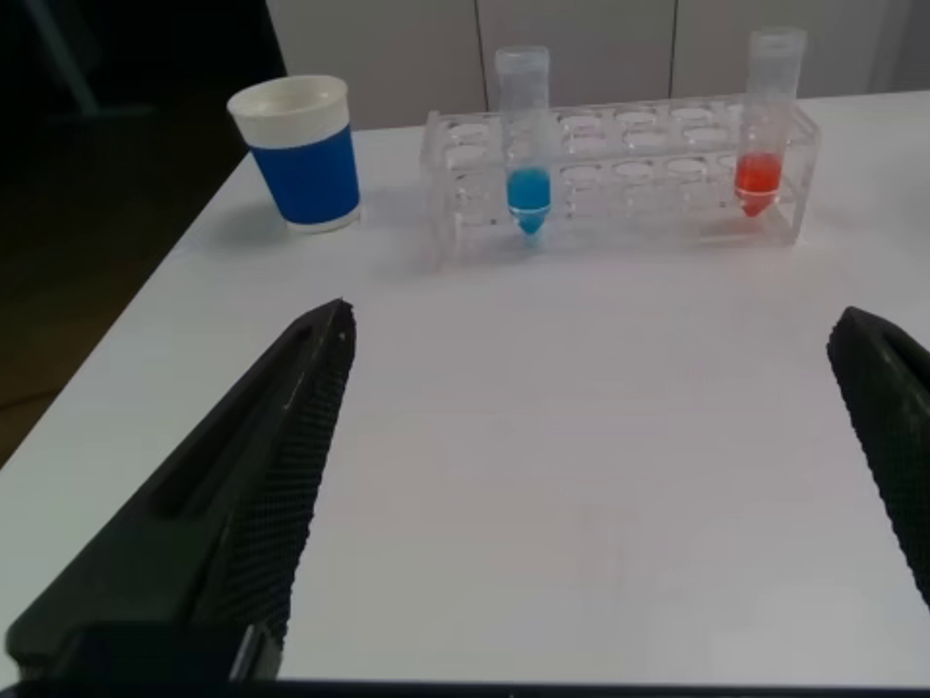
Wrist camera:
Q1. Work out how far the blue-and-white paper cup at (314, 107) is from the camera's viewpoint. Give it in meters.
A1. 0.397m

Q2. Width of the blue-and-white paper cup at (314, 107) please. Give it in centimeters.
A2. 6.2cm

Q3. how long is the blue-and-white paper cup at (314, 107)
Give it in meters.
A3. 0.106m

